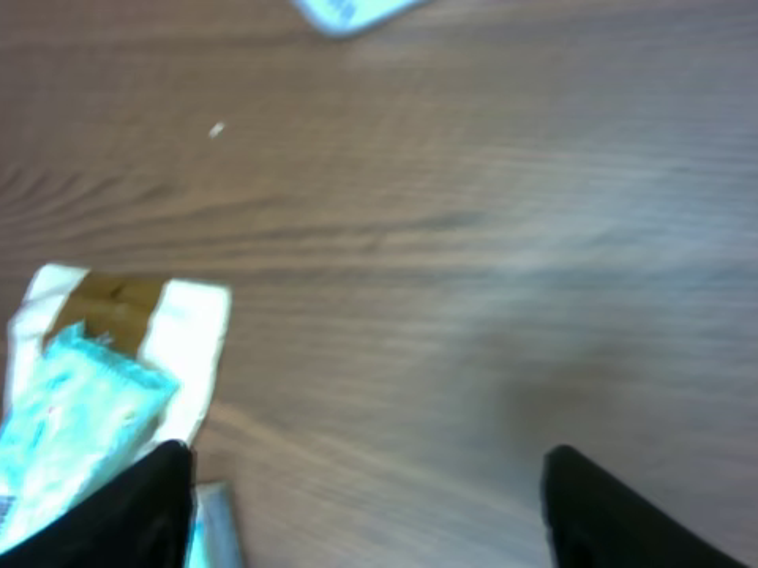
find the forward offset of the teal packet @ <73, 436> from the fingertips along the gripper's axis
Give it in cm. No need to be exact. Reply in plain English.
Looking down the gripper's axis, the fingertips are behind the teal packet @ <73, 436> by 13 cm.
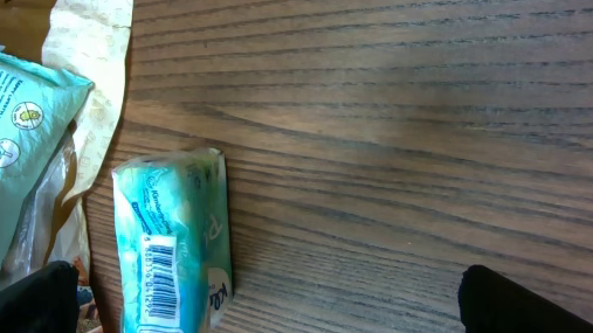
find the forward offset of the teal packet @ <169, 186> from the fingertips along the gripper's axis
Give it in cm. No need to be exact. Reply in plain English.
Looking down the gripper's axis, the fingertips are behind the teal packet @ <169, 186> by 4 cm.
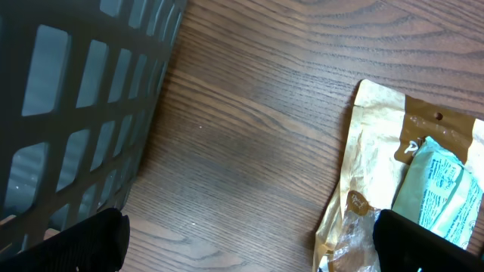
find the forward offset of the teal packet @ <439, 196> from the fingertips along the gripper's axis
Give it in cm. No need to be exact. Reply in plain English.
Looking down the gripper's axis, the fingertips are behind the teal packet @ <439, 196> by 8 cm.
